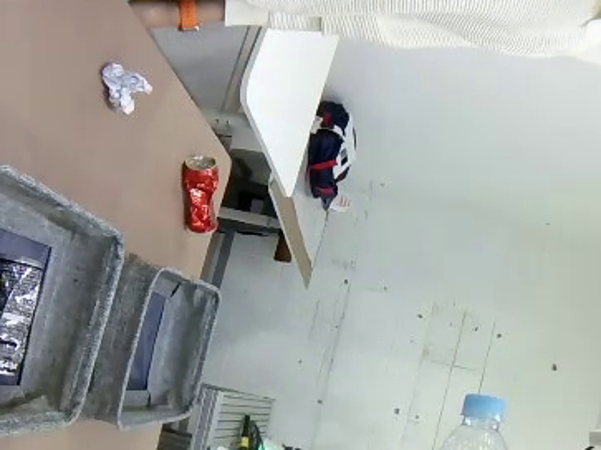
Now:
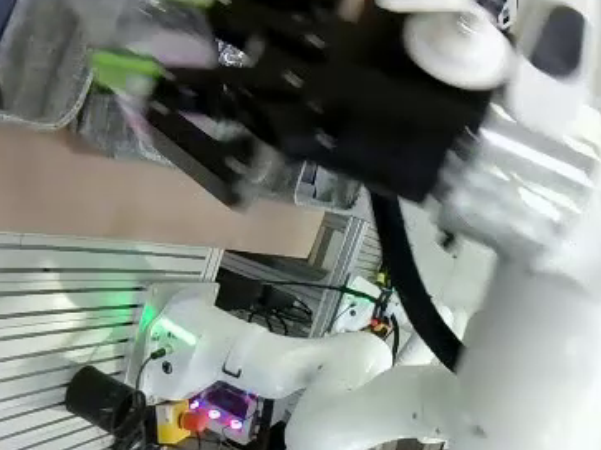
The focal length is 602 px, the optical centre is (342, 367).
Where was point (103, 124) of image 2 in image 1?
out of view
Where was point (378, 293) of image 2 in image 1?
out of view
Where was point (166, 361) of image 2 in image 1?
out of view
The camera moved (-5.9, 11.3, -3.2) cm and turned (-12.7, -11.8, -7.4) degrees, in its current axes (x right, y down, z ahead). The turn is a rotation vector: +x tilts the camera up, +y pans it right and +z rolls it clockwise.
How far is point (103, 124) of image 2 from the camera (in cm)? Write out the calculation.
In image 1: out of view, so can't triangulate
Depth ≈ 47.0 cm
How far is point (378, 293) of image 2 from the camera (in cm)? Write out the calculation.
In image 1: out of view, so can't triangulate
Depth ≈ 214.0 cm
